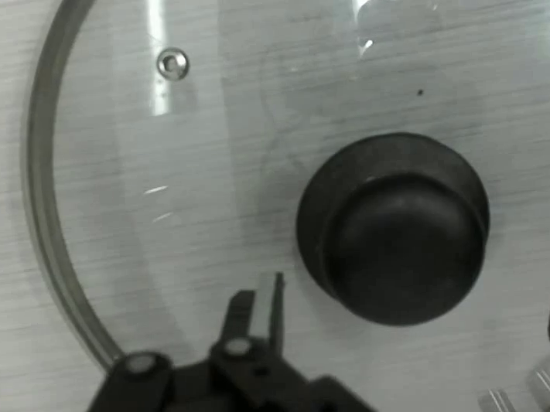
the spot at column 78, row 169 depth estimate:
221 mm
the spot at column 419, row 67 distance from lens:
200 mm
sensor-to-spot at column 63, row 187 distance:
224 mm
